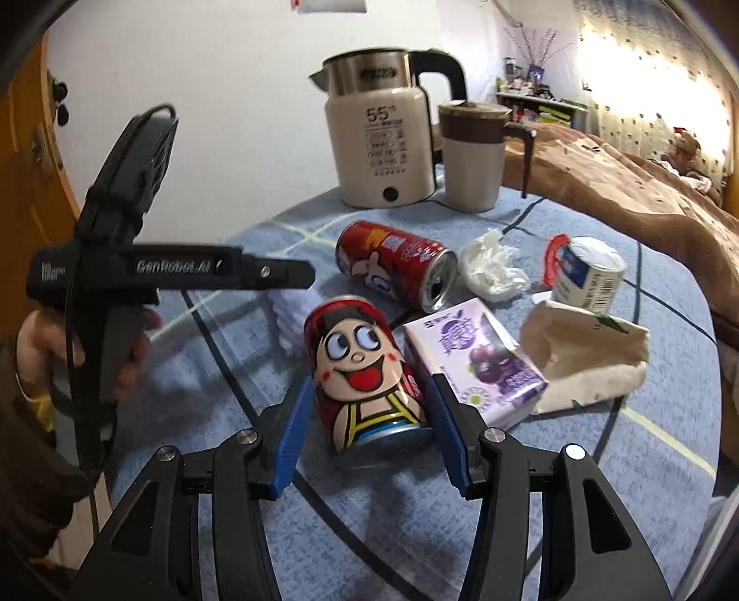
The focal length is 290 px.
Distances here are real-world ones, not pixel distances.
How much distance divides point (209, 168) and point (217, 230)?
278mm

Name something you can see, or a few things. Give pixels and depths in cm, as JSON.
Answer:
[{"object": "upright can", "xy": [365, 370], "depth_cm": 11.8}]

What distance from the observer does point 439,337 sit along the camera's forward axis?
14.4 centimetres

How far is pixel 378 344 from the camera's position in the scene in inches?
5.05

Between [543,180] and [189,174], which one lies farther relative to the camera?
[189,174]

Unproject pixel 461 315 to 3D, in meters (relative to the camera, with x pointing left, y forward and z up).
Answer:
(-0.052, 0.152, -0.003)

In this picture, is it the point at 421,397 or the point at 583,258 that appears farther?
the point at 583,258

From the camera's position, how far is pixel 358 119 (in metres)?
0.285

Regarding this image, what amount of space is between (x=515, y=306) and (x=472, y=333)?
81mm

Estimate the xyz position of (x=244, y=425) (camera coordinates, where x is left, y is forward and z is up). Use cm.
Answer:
(7.7, 15.6, -7.1)

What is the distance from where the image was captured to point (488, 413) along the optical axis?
4.34 inches

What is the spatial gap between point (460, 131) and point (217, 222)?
3.609ft

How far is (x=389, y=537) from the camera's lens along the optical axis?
4.06 inches

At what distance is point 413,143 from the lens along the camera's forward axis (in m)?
0.310

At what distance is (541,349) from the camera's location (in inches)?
5.71

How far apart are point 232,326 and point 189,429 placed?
0.324 feet

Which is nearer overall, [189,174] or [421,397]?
[421,397]

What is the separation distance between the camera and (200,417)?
16.1cm
